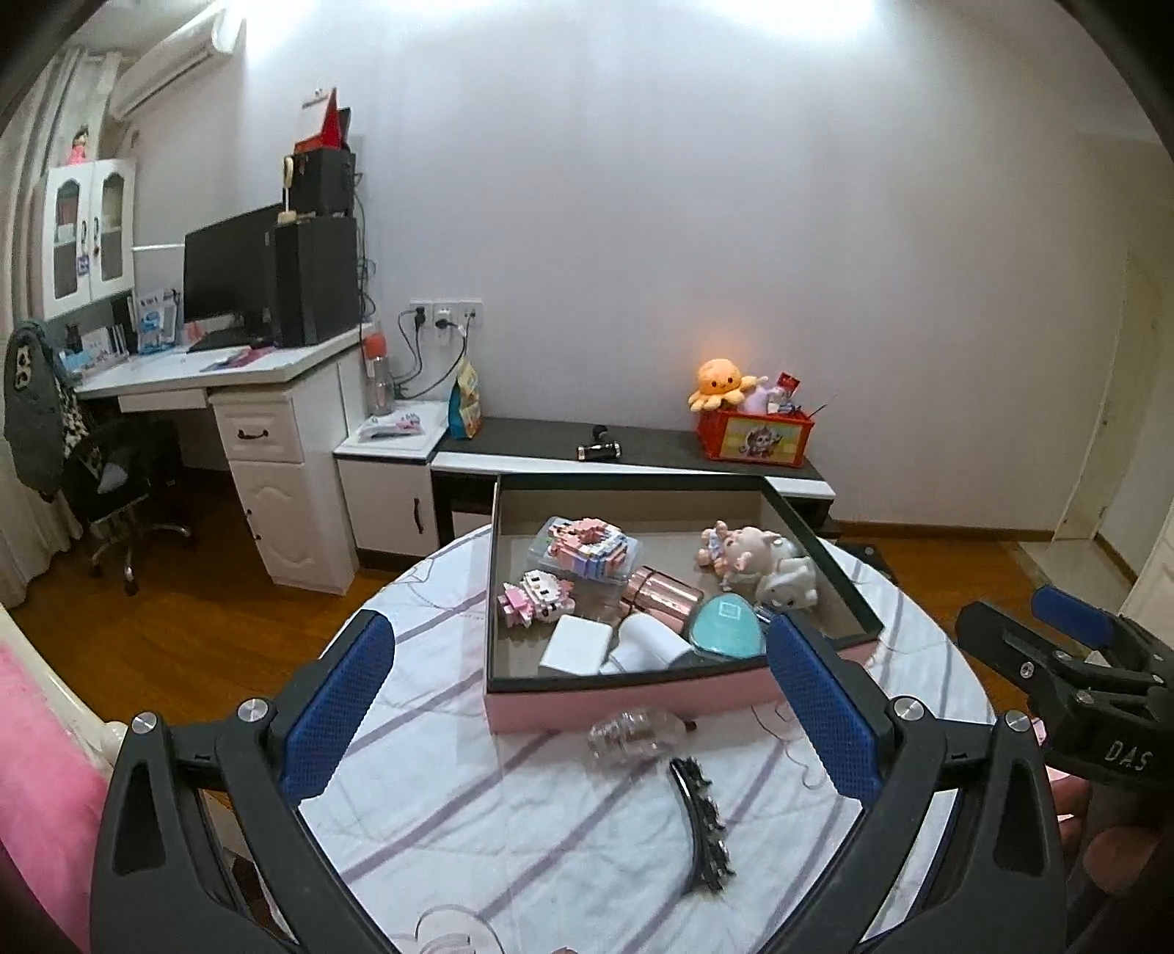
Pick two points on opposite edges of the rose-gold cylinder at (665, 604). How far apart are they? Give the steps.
Real size ~ 5.1 cm
Opposite edges: (624, 587), (691, 615)
Size in the image = sqrt((691 - 624)**2 + (615 - 587)**2) = 73 px
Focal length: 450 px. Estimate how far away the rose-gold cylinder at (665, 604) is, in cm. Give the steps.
Distance from the camera = focal length * real size / size in the image = 450 * 5.1 / 73 = 31.4 cm
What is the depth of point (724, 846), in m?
0.18
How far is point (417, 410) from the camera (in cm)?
138.1
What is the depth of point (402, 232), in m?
1.20
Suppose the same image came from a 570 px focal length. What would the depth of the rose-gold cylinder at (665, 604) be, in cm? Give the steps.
Distance from the camera = focal length * real size / size in the image = 570 * 5.1 / 73 = 39.8 cm
